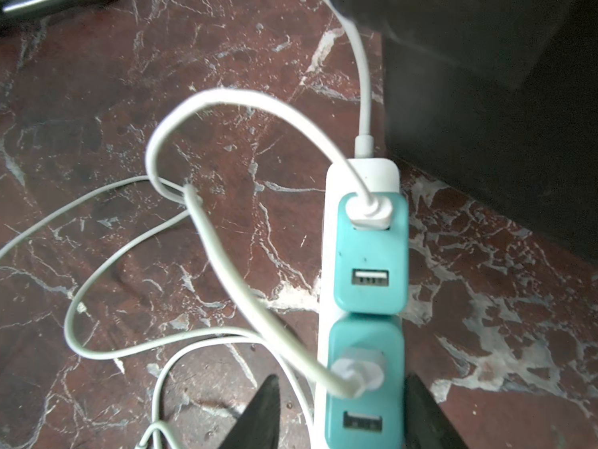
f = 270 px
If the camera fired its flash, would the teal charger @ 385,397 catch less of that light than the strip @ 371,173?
no
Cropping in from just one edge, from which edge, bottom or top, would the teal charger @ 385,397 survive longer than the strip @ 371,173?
top
